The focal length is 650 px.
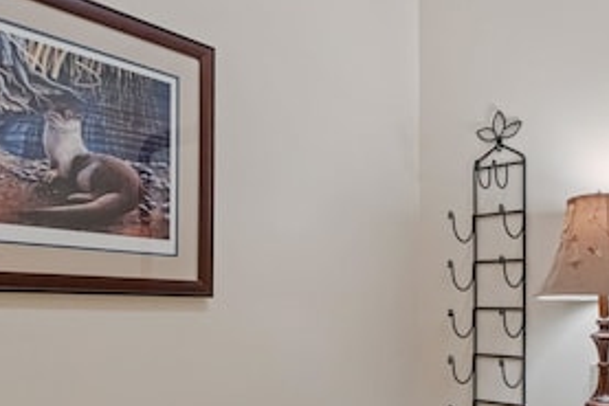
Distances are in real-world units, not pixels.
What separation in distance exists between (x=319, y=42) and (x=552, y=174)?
0.79 metres

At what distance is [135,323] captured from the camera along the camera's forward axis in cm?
147

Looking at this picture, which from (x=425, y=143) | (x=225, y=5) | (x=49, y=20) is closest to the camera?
(x=49, y=20)

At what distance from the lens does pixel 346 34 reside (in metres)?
2.07

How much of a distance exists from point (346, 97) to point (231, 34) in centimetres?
43

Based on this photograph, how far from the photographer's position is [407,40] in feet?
7.50

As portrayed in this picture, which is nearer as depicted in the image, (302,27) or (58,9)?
(58,9)

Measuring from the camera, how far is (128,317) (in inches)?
57.6

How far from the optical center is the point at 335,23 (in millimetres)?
2041

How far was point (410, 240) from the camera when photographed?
2.18 m

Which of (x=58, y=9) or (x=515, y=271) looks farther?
(x=515, y=271)

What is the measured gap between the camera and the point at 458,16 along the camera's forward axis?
87.1 inches

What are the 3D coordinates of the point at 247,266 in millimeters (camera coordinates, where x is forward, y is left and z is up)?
(1705, 141, -172)

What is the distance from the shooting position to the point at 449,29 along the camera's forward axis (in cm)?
223

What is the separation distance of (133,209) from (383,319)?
0.91 m

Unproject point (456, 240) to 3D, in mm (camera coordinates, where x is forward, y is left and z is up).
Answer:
(2109, -509, -127)

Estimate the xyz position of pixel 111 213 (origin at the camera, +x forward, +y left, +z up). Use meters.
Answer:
(1.45, 0.40, -0.03)

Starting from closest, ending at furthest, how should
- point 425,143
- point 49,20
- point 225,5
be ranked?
point 49,20 < point 225,5 < point 425,143

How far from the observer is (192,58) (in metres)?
1.65

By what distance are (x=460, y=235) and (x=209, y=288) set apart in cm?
90

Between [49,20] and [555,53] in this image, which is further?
[555,53]

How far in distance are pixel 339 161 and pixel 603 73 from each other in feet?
2.61

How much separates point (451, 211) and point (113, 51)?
114 cm
